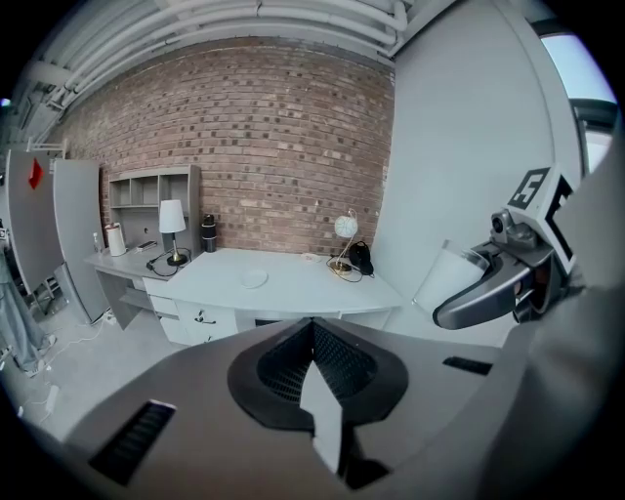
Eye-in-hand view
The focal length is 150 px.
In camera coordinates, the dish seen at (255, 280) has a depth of 68.6 centimetres.
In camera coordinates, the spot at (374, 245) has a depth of 118.9 centimetres.
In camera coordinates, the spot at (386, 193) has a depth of 105.7 centimetres.
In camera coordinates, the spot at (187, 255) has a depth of 82.2 centimetres.
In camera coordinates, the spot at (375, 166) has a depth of 100.4 centimetres.
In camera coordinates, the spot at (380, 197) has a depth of 109.6 centimetres.
